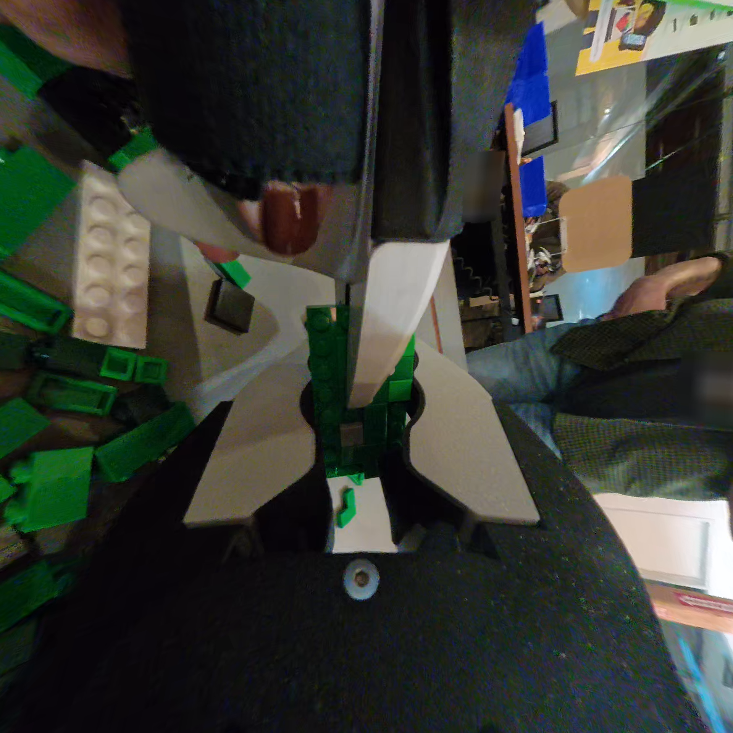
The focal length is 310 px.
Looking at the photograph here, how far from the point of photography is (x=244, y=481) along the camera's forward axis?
69 millimetres

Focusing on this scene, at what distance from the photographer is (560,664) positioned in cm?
4.1

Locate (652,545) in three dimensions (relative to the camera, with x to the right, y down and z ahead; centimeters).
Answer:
(336.7, 210.4, 361.8)

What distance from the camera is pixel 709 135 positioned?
256.0cm

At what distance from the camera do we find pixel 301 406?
0.298 feet

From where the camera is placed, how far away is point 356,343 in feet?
0.24

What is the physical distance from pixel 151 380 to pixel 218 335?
30mm

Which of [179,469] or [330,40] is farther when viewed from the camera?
[179,469]

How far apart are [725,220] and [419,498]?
13.791 feet

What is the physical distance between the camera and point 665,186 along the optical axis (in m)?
1.10

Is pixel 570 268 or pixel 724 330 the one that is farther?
pixel 570 268

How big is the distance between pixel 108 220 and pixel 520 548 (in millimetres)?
126

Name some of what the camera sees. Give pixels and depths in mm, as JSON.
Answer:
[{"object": "white brick", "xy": [111, 257], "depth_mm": 84}]

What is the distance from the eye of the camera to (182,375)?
0.10 metres

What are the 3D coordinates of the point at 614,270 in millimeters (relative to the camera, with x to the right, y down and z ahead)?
(2448, -943, 3031)

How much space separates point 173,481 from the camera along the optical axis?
0.228ft

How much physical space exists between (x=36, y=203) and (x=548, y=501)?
0.424 ft

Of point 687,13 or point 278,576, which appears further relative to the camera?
point 687,13
